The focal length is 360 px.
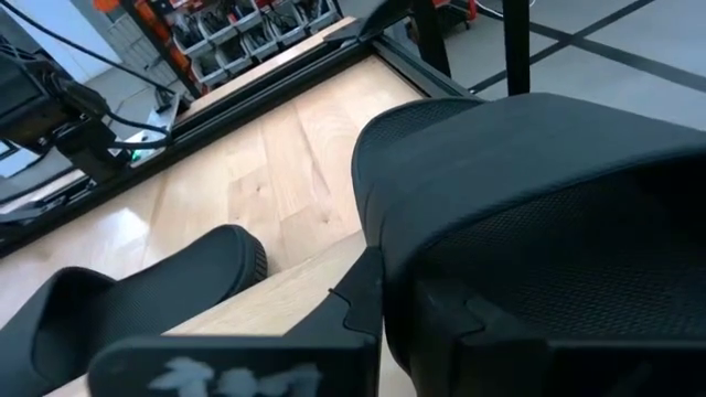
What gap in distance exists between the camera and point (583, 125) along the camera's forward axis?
9.7cm

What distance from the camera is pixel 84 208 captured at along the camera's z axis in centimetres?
44.9

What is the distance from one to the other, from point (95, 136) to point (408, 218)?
1.521 feet

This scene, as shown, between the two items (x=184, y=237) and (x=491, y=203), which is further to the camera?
(x=184, y=237)

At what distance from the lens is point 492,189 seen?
86 millimetres

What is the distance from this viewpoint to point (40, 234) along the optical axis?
0.451 m

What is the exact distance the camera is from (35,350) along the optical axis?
20.0 cm

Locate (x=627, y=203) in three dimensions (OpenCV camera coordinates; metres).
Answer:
(0.095, 0.000, 0.122)

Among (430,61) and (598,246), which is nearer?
(598,246)

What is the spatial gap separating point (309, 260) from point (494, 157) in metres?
0.119

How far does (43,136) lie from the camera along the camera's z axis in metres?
0.396

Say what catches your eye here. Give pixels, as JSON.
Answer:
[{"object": "matte black slide", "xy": [530, 210]}]

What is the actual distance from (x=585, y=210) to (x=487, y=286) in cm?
4.5

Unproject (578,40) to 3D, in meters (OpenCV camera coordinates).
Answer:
(1.119, -0.809, 1.754)

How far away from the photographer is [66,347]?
0.215m

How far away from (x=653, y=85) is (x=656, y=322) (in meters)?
1.739

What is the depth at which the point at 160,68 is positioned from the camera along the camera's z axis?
2.336 meters

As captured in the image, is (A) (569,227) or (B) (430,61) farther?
(B) (430,61)
